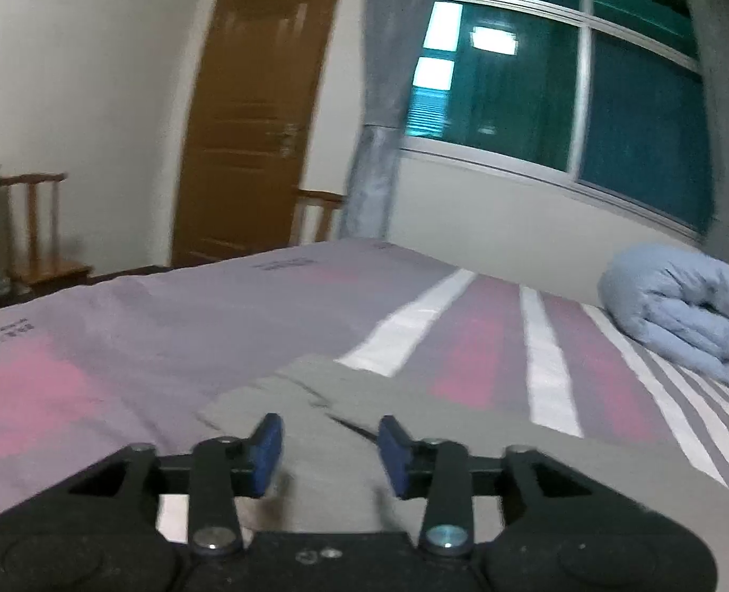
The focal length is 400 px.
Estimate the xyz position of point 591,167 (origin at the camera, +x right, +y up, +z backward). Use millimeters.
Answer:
(1024, 596, -1500)

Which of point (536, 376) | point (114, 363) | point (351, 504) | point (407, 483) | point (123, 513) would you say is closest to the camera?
point (123, 513)

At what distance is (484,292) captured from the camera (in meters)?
0.890

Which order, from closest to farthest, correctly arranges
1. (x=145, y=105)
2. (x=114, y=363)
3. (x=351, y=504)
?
1. (x=351, y=504)
2. (x=114, y=363)
3. (x=145, y=105)

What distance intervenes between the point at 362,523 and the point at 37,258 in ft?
5.349

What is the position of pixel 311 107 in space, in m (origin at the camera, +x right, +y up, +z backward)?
(-0.233, 0.894, -1.709)

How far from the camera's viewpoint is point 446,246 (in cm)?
168.7

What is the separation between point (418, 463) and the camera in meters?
0.099

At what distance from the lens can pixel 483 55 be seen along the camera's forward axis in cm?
154.8

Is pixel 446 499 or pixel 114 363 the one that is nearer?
pixel 446 499

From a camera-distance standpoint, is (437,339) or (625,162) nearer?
(437,339)

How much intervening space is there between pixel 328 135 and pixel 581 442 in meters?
1.718

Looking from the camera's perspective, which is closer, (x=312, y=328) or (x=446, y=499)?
(x=446, y=499)

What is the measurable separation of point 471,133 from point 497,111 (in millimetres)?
168

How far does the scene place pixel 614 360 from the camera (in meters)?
0.567

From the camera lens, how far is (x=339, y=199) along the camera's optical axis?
1.717 metres

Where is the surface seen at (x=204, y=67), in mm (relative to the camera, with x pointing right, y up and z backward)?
(-852, 1299, -1807)

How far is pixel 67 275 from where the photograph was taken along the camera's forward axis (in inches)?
47.75

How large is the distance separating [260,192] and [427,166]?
2.627 feet

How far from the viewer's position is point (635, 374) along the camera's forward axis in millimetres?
522

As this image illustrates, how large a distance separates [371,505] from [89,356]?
0.260 meters

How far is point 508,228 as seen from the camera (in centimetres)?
160.8

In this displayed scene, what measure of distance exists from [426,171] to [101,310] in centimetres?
153.4
